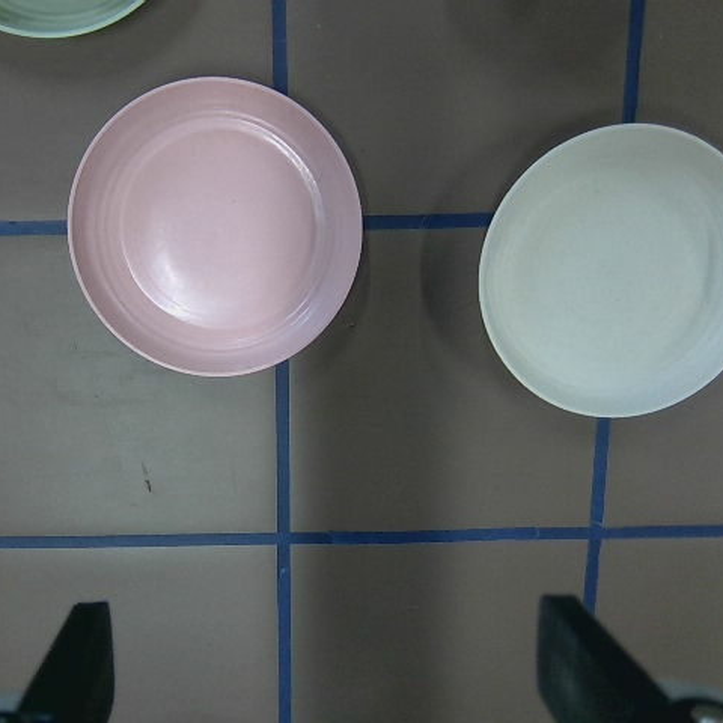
The pink plate at 213,226 is roughly 20.5 cm across.
In camera coordinates, the cream plate at 616,270 has a depth of 49.9 cm.
Measured from the camera, the pink plate at 213,226 is 50.1 cm away.
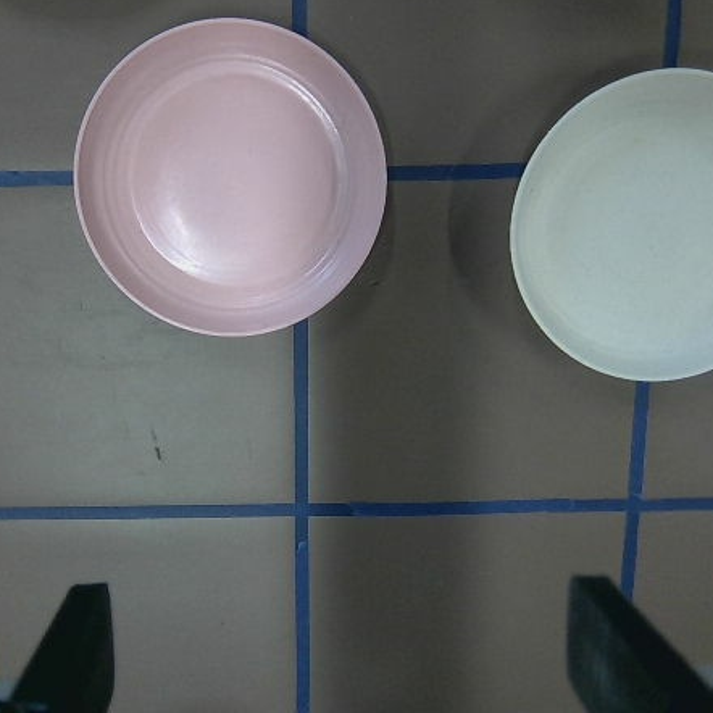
The pale pink plate at 228,176 is roughly 20.4 cm across.
In camera coordinates, the pale pink plate at 228,176 has a depth of 50.5 cm.
